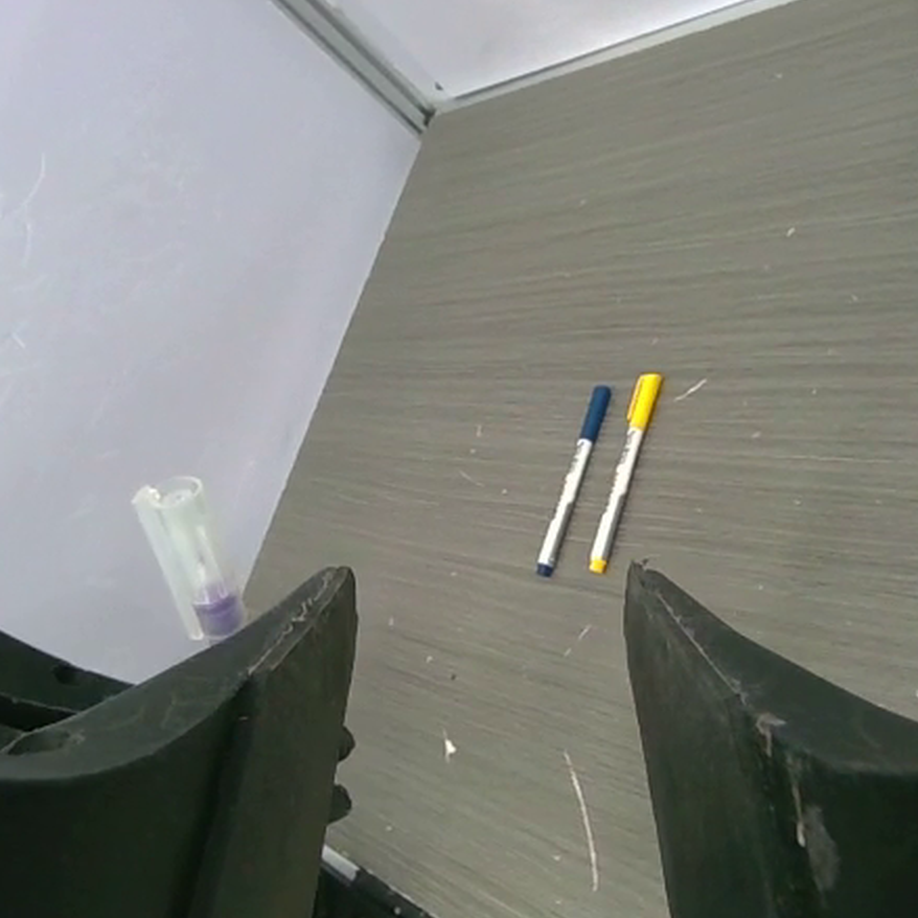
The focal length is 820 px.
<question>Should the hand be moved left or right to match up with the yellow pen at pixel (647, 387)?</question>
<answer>right</answer>
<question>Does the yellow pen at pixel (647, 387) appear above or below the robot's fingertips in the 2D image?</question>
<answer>above</answer>
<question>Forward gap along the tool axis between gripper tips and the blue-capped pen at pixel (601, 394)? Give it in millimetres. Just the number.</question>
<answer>339</answer>
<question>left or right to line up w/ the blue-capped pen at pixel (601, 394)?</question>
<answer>right</answer>
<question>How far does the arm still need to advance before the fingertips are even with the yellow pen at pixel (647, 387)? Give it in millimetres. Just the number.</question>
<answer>323</answer>
